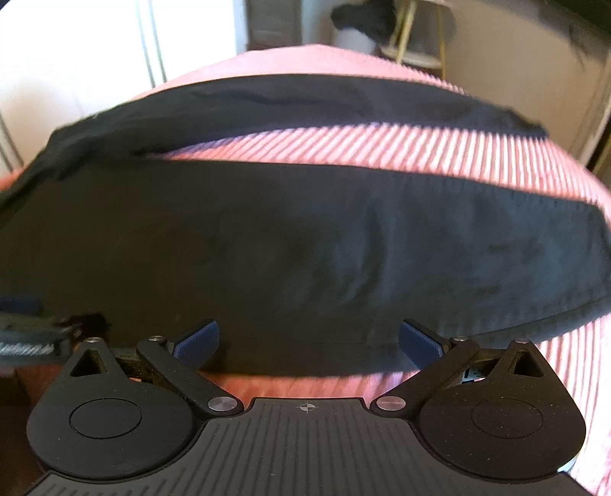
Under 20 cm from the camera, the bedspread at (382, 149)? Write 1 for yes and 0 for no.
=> 0
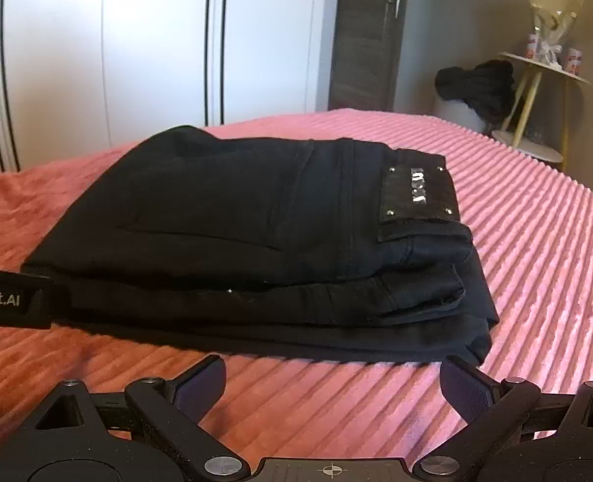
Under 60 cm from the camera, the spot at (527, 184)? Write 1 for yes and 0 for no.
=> 1
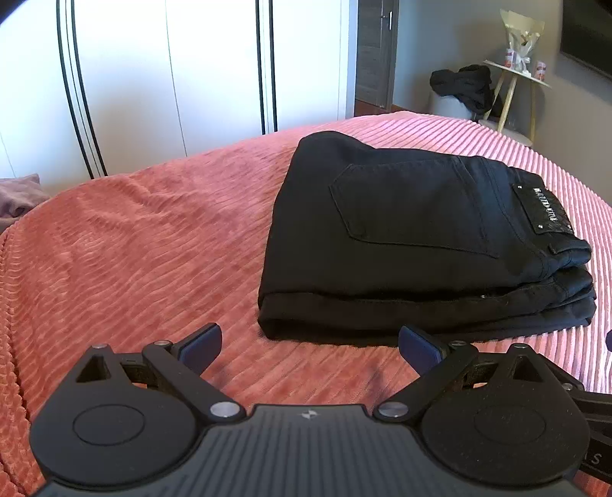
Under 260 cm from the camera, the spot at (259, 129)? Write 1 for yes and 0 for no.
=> 1
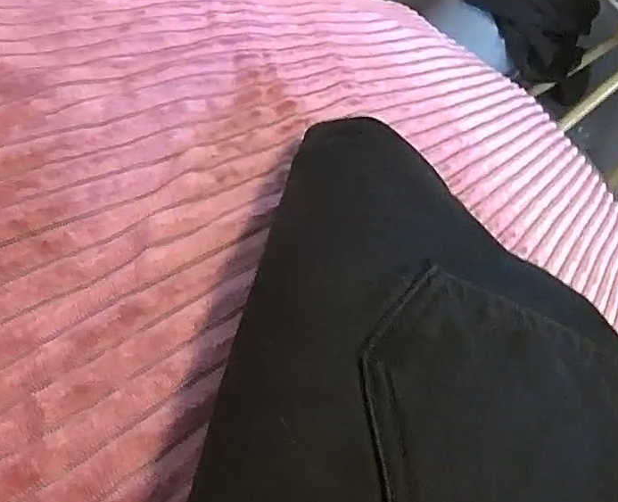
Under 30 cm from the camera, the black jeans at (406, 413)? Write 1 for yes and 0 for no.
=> 1
